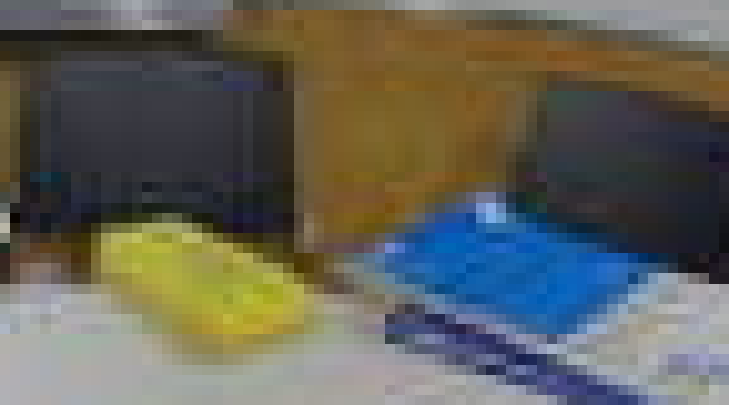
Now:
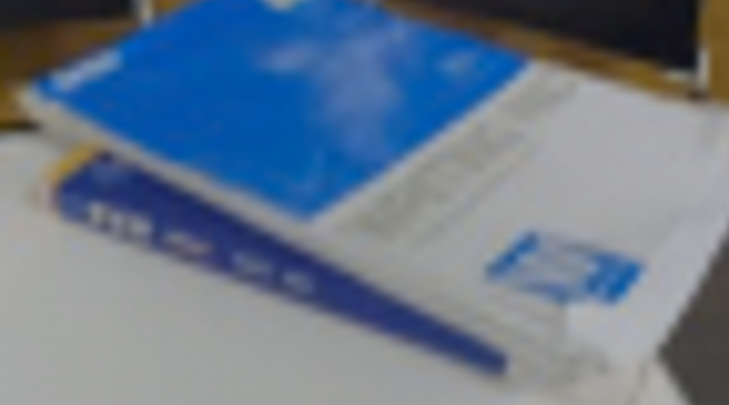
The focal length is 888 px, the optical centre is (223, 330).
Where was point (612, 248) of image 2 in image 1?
[727, 360]
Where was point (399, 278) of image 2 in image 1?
[614, 374]
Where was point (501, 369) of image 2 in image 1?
out of view
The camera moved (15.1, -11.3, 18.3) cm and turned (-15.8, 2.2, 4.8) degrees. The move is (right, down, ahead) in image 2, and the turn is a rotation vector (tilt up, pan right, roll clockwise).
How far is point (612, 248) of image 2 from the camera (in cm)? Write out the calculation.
Match in image 1: (727, 360)
Lens distortion: too large to triangulate
Estimated depth ≈ 31.6 cm
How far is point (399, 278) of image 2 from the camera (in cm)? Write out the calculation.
Match in image 1: (614, 374)
Lens distortion: too large to triangulate
Estimated depth ≈ 31.6 cm
